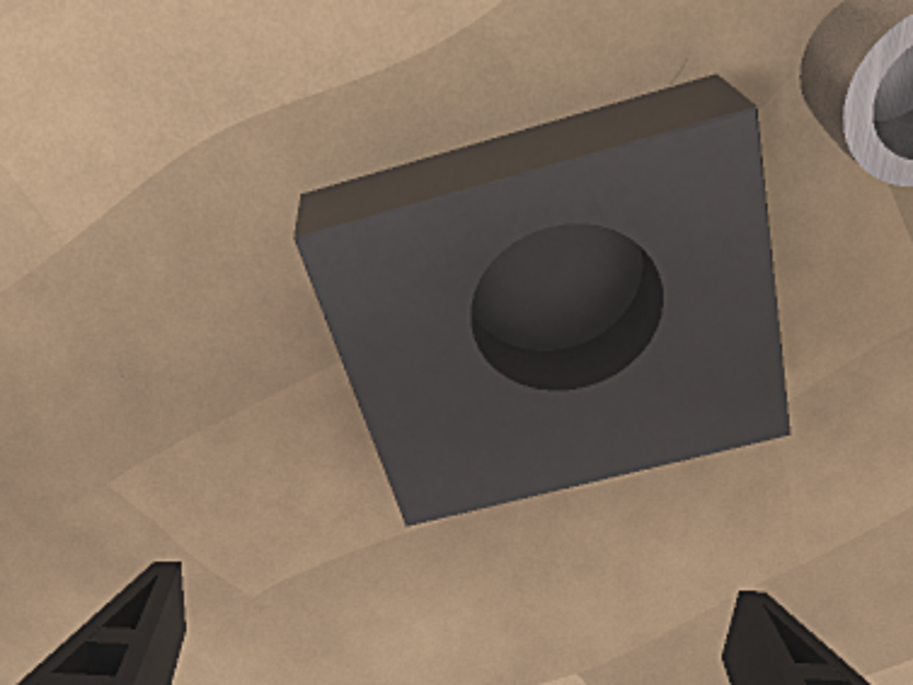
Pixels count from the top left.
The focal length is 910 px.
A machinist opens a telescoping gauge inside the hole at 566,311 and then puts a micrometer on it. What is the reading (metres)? around 0.034 metres
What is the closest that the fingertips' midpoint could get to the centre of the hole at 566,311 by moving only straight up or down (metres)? around 0.032 metres
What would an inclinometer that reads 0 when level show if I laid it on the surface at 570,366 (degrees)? around 90°
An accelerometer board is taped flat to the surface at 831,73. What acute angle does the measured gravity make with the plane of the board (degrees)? around 4°
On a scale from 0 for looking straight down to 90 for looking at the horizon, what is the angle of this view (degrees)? around 33°
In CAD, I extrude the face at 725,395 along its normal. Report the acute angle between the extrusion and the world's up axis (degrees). around 0°
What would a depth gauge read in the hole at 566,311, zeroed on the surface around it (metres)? around 0.014 metres
